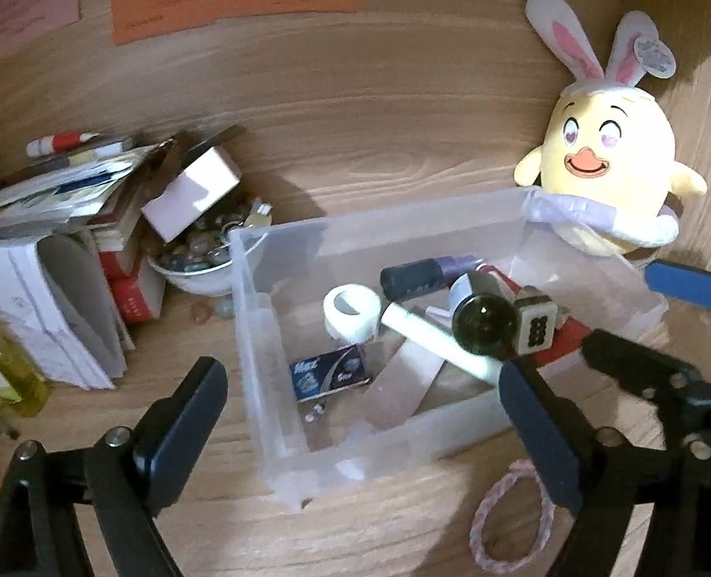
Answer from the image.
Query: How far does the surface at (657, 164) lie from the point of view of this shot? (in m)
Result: ~0.23 m
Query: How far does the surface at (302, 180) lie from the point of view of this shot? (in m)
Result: ~0.33 m
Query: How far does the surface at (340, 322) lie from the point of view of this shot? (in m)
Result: ~0.24 m
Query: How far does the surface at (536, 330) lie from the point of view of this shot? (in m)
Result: ~0.21 m
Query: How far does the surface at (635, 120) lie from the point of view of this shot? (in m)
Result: ~0.23 m
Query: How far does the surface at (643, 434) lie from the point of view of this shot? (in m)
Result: ~0.18 m
